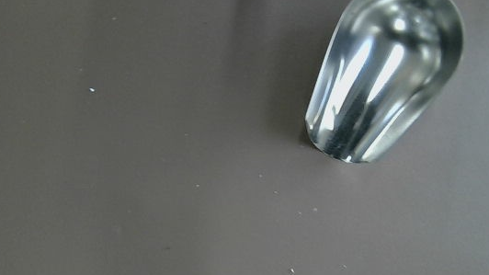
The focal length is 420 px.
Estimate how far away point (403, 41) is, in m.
0.34
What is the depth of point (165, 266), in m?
0.36
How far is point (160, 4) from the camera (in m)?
0.36
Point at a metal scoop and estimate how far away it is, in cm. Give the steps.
Pixel: (396, 43)
Edges: (336, 28), (452, 73)
Apparent size = sqrt((452 - 336)^2 + (73 - 28)^2) = 124 px
Actual size ≈ 9.7 cm
Distance from the camera = focal length * actual size / apparent size = 420 * 9.7 / 124 = 32.9 cm
